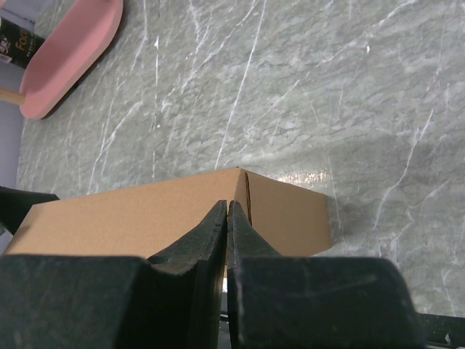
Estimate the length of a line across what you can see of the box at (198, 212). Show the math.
True size ≈ 32.3 cm
Opposite edges: (27, 215), (326, 211)
Size in pixels = √((326 - 27)² + (215 - 211)²) = 299 px
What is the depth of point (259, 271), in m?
0.03
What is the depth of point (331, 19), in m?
0.35
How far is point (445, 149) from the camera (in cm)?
27.2
